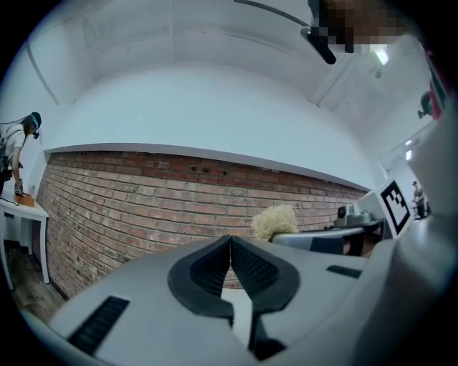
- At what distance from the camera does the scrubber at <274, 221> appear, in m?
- That's 0.111 m.
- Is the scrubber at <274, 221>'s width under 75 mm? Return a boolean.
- true
